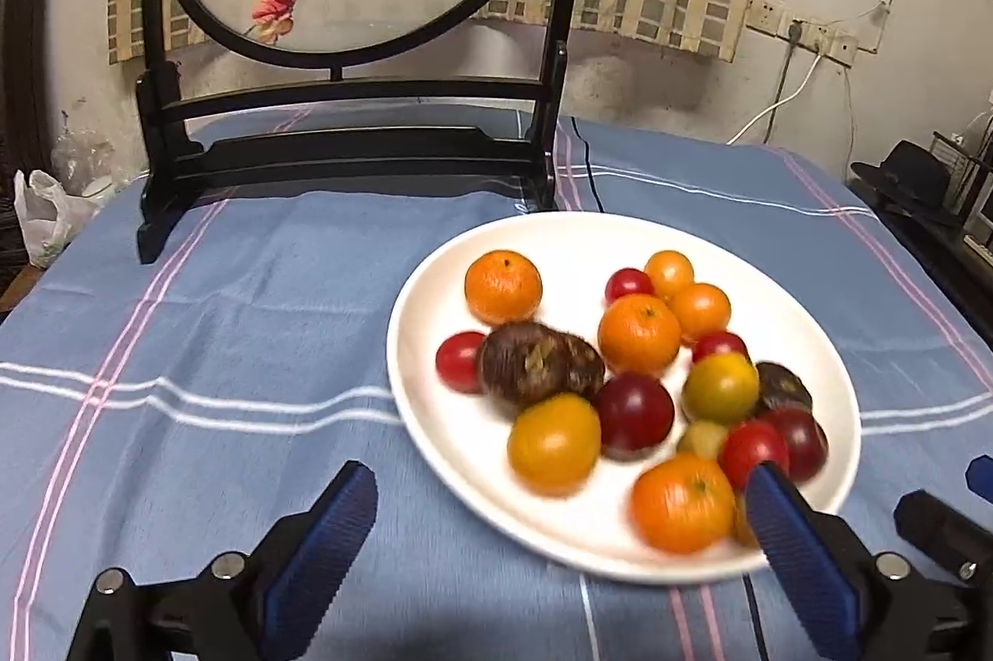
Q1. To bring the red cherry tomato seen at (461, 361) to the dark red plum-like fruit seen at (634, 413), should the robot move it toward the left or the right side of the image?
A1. right

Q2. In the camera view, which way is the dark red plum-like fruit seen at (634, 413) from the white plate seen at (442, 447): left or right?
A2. right

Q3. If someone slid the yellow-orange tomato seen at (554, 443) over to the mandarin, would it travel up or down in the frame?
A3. up

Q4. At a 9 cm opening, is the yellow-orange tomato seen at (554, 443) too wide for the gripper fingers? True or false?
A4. false

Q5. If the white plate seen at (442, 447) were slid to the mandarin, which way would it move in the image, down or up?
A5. up

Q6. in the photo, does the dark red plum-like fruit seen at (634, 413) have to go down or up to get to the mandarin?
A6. up

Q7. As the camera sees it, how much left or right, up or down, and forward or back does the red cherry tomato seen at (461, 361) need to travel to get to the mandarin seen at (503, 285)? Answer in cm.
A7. 1.6 cm right; 4.0 cm up; 3.3 cm forward

